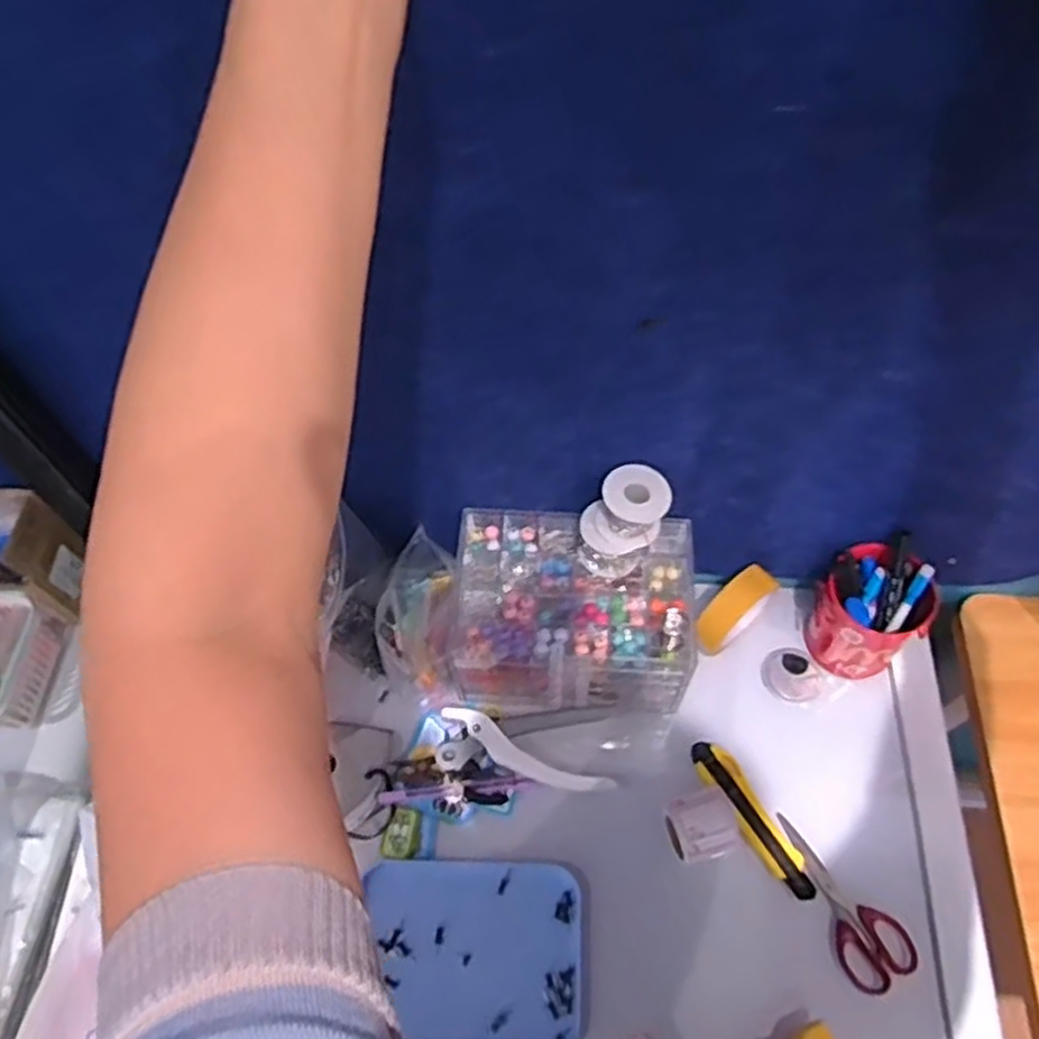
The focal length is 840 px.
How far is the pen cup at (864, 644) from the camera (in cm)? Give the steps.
Edge pixels: (892, 548), (806, 648)
Physical span across the view ~ 12.7 cm
Span in pixels = sqrt((892 - 806)**2 + (648 - 548)**2) = 132 px
Distance = focal length * physical span / span in pixels = 840 * 12.7 / 132 = 80.8 cm
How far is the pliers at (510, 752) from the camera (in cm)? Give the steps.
Edge pixels: (444, 707), (608, 790)
Physical span across the view ~ 17.0 cm
Span in pixels = sqrt((608 - 444)**2 + (790 - 707)**2) = 184 px
Distance = focal length * physical span / span in pixels = 840 * 17.0 / 184 = 77.6 cm
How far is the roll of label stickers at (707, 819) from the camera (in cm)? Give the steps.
Edge pixels: (669, 840), (734, 812)
Physical span across the view ~ 6.2 cm
Span in pixels = sqrt((734 - 669)**2 + (840 - 812)**2) = 71 px
Distance = focal length * physical span / span in pixels = 840 * 6.2 / 71 = 73.4 cm
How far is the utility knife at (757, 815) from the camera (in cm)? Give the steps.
Edge pixels: (697, 742), (813, 898)
Physical span across the view ~ 17.7 cm
Span in pixels = sqrt((813 - 697)**2 + (898 - 742)**2) = 194 px
Distance = focal length * physical span / span in pixels = 840 * 17.7 / 194 = 76.6 cm
